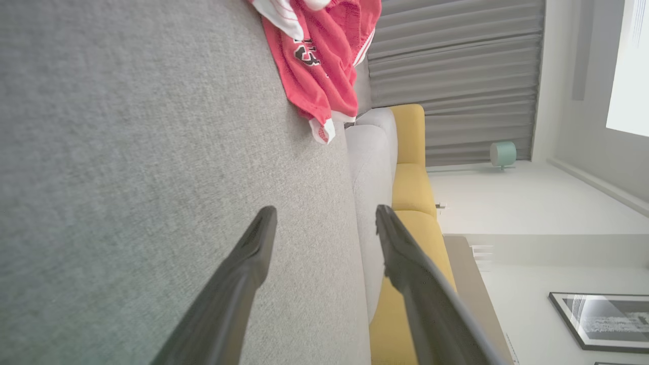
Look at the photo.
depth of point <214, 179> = 0.131 metres
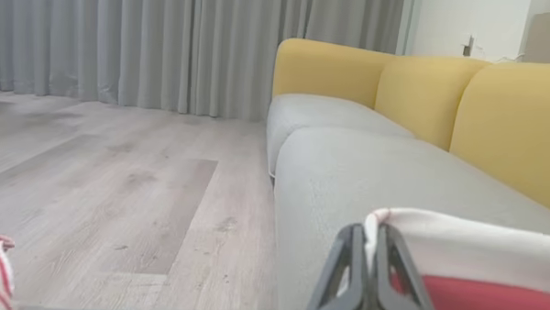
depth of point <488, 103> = 1.337 metres
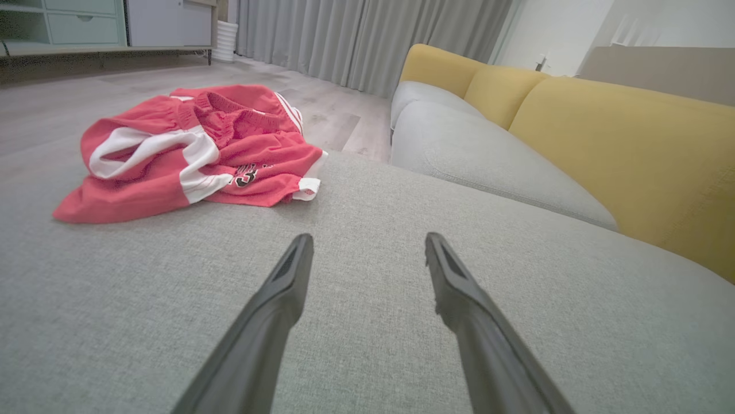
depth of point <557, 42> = 1.881 metres
